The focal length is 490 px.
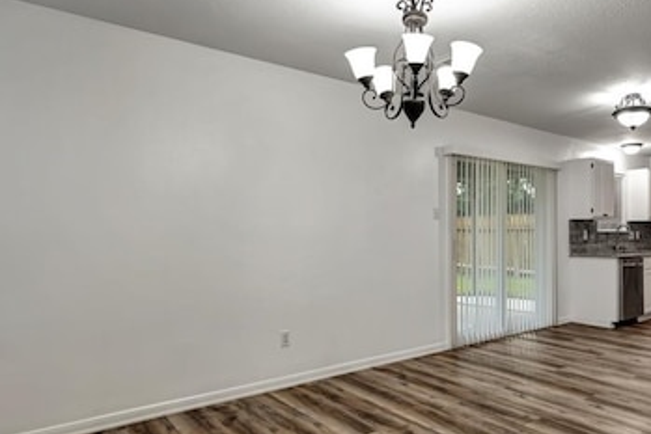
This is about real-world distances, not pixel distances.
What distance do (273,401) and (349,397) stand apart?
1.84 feet

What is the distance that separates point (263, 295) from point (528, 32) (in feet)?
8.87

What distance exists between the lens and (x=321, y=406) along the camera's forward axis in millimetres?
3488

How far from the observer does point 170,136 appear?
3591 millimetres

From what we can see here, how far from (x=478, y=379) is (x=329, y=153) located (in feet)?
7.56

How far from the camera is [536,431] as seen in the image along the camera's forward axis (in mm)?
2812

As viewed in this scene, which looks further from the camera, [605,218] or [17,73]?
[605,218]

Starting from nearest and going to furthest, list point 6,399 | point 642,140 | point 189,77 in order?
point 6,399 < point 189,77 < point 642,140

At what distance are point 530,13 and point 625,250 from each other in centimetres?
582

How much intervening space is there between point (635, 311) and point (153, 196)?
5924 mm

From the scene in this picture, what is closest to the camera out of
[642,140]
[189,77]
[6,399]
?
[6,399]

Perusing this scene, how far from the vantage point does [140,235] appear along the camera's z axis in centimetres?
347

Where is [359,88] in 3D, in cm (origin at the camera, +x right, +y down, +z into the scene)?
(35, -115, 448)

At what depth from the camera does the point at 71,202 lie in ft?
10.8

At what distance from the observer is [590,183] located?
236 inches

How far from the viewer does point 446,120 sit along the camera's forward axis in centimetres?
506

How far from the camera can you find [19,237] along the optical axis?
10.3ft

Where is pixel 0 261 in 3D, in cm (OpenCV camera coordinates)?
(-177, 26, 308)

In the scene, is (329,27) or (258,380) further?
(258,380)

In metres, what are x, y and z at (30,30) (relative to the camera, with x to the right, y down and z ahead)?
(-1.66, -1.07, 3.22)

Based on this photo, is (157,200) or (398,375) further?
(398,375)

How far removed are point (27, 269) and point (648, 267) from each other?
691 centimetres

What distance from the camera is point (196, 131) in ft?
12.1
